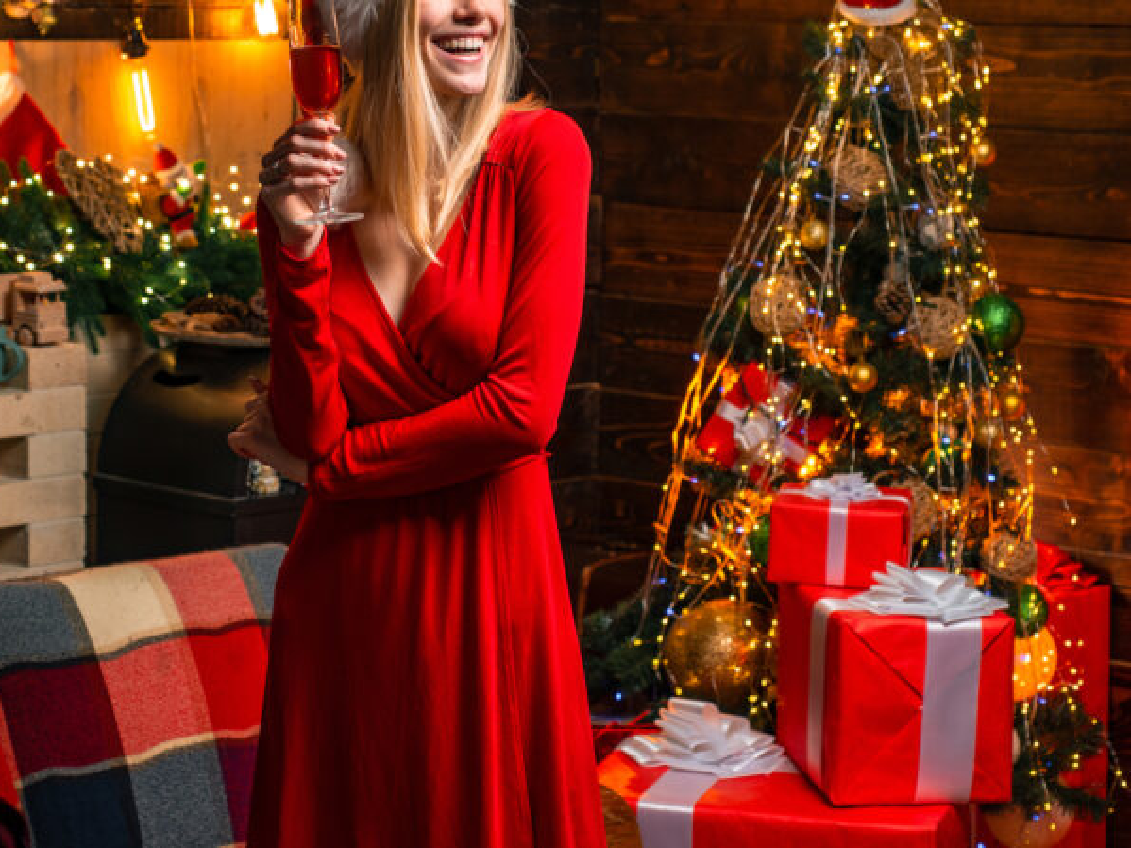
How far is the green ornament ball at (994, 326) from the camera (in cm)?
358.0
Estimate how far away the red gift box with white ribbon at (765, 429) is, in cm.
367.8
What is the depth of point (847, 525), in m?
3.346
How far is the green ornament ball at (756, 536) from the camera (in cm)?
358.4
